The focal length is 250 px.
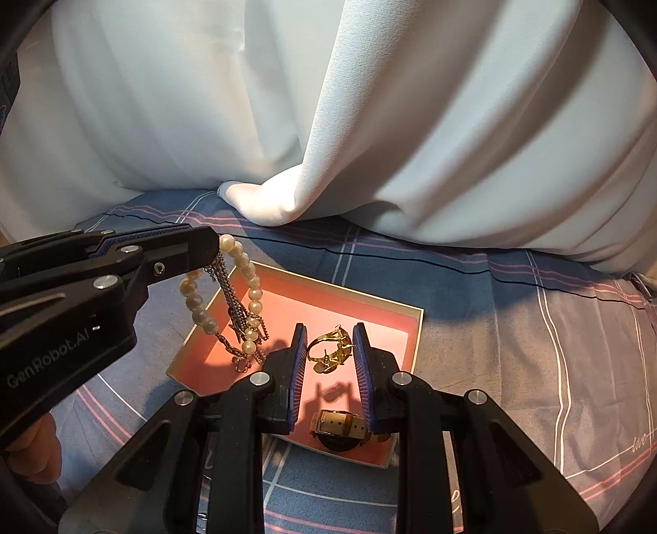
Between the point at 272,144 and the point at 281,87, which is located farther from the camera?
the point at 272,144

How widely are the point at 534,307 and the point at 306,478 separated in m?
0.343

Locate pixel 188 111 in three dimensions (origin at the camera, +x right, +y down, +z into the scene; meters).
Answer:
(-0.194, -0.215, 0.266)

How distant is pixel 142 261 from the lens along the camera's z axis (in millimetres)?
67

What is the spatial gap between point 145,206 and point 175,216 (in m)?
0.126

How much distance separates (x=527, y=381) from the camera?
19.5 cm

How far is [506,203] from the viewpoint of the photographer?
202mm

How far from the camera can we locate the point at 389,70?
10.2cm

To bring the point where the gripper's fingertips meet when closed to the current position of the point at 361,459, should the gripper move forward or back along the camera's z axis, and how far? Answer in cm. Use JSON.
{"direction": "forward", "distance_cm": 4.1}

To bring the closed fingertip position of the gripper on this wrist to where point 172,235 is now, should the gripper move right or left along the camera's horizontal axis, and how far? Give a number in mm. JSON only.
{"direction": "left", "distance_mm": 62}

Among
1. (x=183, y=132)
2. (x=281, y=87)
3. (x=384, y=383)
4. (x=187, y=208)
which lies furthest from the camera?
(x=187, y=208)

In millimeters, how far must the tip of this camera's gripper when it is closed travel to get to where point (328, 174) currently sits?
110

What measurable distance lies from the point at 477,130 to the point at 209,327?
0.708 ft

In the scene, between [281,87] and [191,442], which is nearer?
[191,442]

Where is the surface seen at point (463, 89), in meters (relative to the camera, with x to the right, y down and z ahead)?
(0.095, -0.123, 0.125)

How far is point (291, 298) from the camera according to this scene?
11.41 inches

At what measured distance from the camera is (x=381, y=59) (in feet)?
0.307

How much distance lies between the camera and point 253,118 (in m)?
0.305

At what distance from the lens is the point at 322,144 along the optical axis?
5.75 inches

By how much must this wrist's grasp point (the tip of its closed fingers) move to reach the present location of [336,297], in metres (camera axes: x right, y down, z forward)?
(0.008, -0.005, 0.128)

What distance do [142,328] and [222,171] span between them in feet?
0.945

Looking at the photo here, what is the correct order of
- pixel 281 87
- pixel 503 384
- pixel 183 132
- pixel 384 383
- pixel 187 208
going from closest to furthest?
pixel 384 383 → pixel 503 384 → pixel 281 87 → pixel 183 132 → pixel 187 208

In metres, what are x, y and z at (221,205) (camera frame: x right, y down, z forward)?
(-0.196, -0.111, 0.427)

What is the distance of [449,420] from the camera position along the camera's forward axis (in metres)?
0.062

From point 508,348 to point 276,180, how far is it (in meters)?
0.333

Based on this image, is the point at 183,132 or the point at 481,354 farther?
the point at 183,132

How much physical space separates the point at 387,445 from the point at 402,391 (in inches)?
5.25
